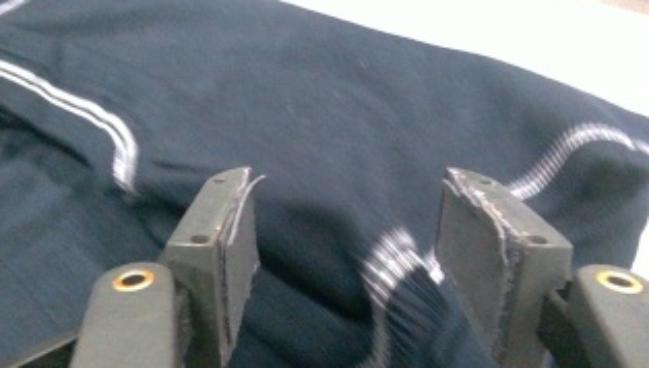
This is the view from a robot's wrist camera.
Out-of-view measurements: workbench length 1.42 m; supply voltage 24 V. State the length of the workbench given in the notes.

1.42 m

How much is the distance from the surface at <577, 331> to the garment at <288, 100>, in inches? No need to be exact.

9 inches.

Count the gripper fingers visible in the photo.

There are two gripper fingers.

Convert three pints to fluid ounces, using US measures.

Three US pints is 48 US fluid ounces.

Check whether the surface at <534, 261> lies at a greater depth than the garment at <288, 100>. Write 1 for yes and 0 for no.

0

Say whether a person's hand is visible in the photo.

No, none is visible.

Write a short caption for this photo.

Gripper poised over dark, white-stitched fabric

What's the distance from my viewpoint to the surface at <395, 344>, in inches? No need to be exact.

6 inches.

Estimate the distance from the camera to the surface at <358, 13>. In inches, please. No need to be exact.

15 inches.

